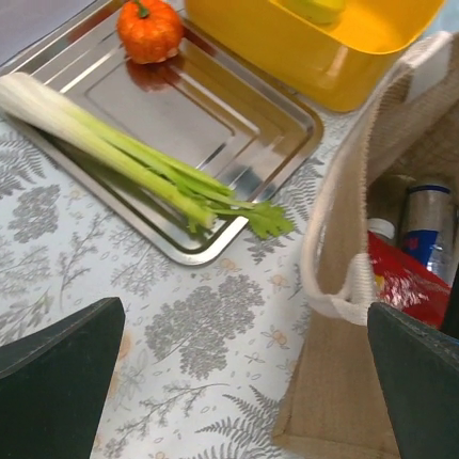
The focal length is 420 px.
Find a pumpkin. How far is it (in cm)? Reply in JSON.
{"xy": [147, 26], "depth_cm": 49.2}
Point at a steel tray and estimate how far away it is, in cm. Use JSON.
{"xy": [200, 107], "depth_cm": 52.3}
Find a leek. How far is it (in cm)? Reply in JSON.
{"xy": [181, 186], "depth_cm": 45.2}
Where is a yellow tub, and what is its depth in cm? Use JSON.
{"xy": [335, 63], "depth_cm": 45.3}
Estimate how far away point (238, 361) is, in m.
0.430
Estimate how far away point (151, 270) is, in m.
0.452
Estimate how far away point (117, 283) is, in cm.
44.4
